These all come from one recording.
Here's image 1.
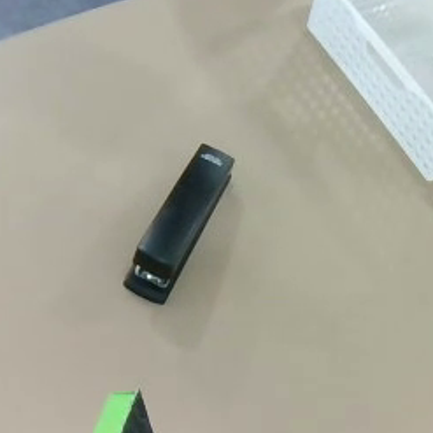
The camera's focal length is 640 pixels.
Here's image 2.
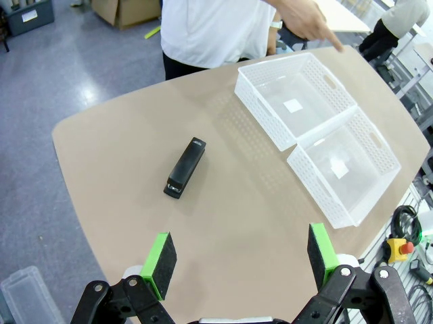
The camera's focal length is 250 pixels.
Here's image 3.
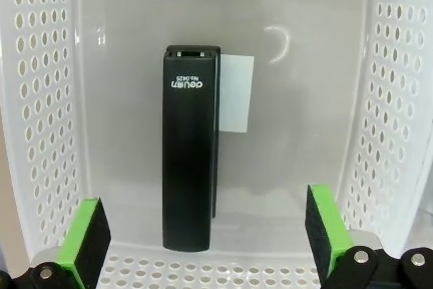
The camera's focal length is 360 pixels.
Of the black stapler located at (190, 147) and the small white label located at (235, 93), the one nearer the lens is the black stapler.
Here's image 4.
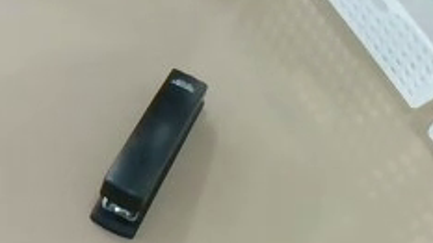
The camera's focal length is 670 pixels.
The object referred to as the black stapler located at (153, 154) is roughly 0.119 m long.
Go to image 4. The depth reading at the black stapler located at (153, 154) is 0.420 m.
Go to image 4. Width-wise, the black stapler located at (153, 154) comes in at 0.032 m.
